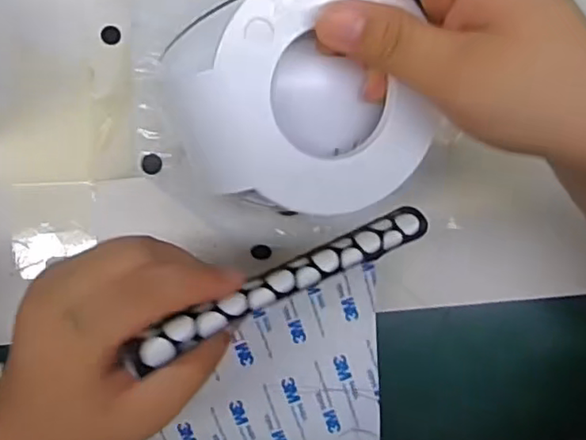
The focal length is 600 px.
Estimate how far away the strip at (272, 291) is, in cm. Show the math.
Opposite edges: (122, 364), (421, 213)
Actual span ~ 12.0 cm
Apparent span = sqrt((421 - 122)**2 + (364 - 213)**2) = 335 px
Depth = focal length * actual span / apparent span = 600 * 12.0 / 335 = 21.5 cm
